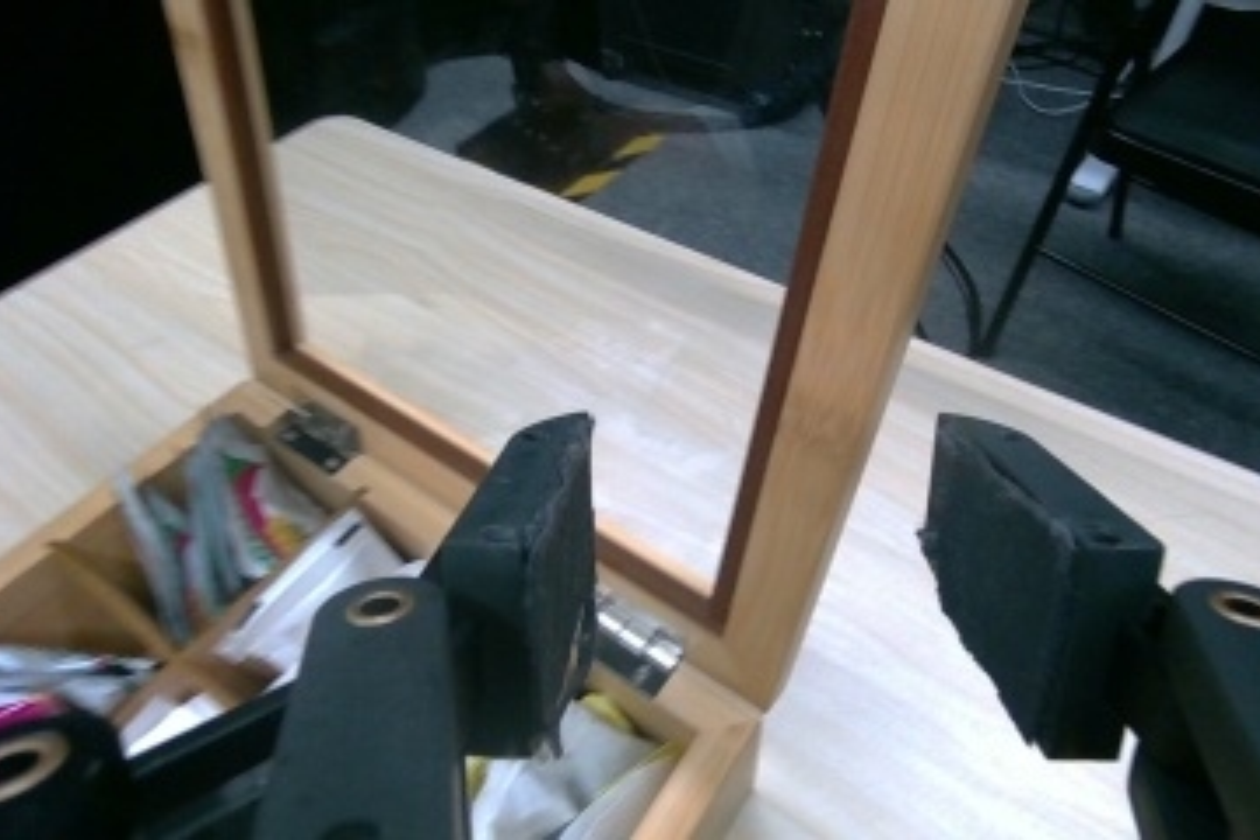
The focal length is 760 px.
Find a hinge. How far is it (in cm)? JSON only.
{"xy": [642, 652], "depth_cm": 21.6}
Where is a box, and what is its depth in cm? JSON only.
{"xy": [925, 50], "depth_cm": 11.6}
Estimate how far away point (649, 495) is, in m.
0.207
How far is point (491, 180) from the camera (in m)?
0.188
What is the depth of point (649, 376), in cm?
19.0
